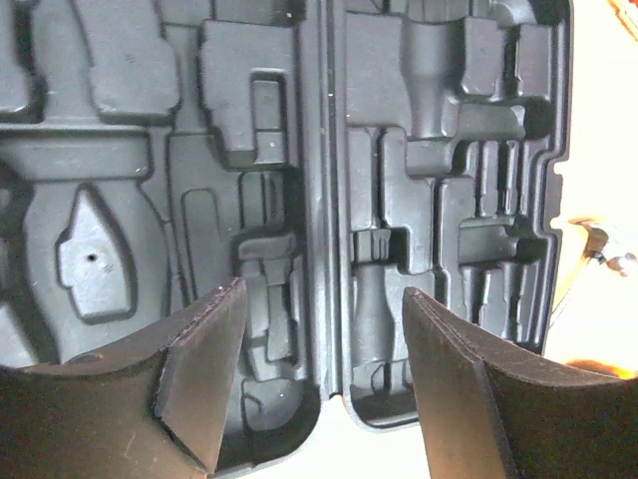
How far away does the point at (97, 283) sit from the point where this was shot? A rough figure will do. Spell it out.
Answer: Sixteen centimetres.
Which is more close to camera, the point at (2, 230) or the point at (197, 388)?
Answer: The point at (197, 388).
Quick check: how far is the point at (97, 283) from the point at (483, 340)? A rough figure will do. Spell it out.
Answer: Fifteen centimetres.
